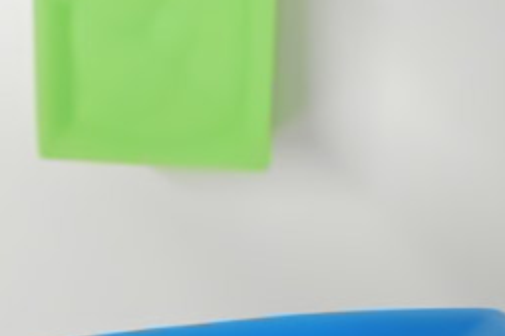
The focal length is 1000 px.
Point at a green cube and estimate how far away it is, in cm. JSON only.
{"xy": [158, 38], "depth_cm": 22.9}
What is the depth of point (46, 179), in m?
0.28
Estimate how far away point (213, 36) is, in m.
0.23
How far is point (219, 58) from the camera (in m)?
0.23
